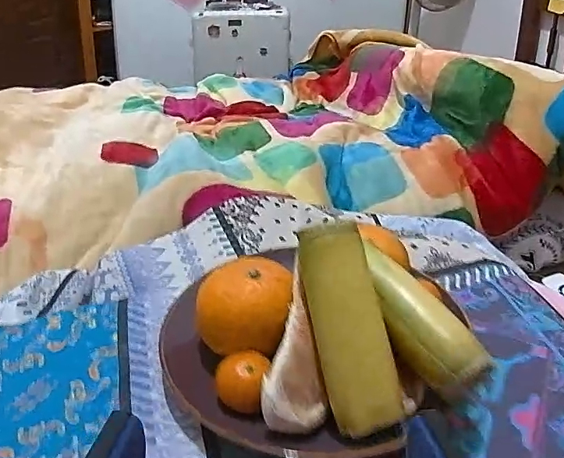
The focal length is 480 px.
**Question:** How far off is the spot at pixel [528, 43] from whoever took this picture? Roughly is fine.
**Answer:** Depth: 148 centimeters.

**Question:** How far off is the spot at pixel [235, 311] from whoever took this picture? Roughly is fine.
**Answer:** Depth: 26 centimeters.

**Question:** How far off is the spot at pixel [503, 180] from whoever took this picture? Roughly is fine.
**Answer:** Depth: 64 centimeters.

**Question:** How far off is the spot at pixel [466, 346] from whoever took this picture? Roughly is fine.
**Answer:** Depth: 22 centimeters.

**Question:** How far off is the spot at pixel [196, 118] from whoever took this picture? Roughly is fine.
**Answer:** Depth: 92 centimeters.

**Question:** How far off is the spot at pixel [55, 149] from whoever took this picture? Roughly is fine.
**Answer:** Depth: 65 centimeters.

